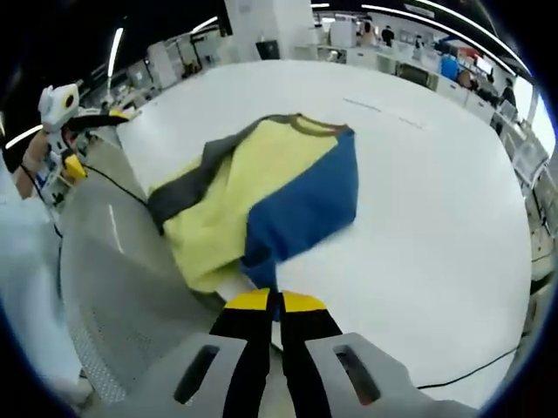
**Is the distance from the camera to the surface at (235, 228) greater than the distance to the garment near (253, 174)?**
no

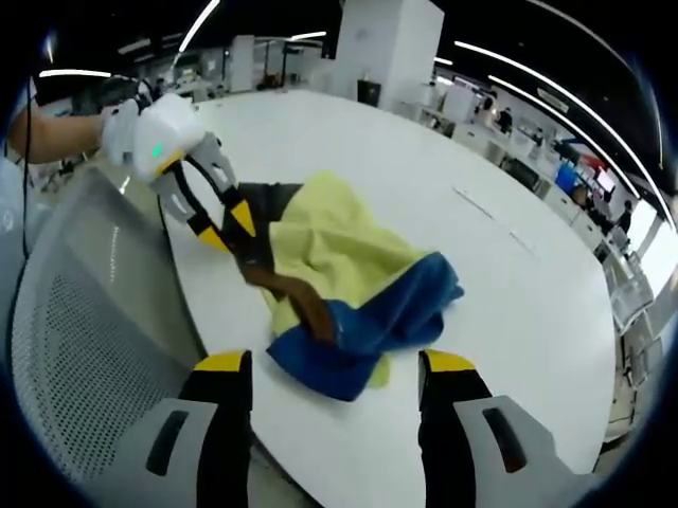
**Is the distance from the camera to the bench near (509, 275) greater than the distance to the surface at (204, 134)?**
yes

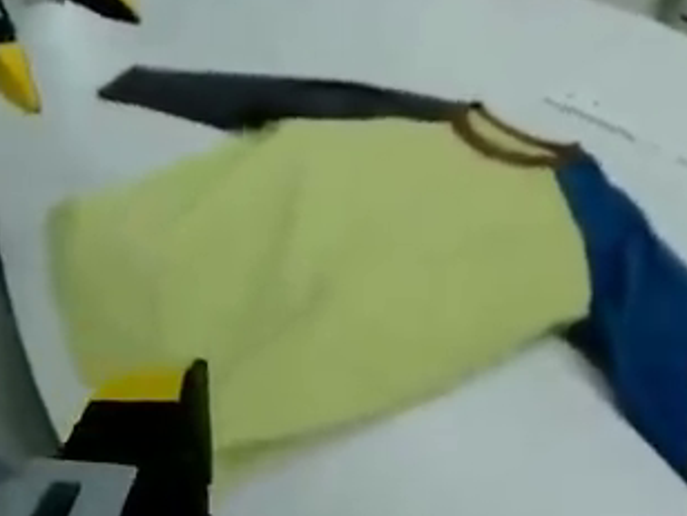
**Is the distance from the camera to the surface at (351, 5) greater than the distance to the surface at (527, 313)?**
yes

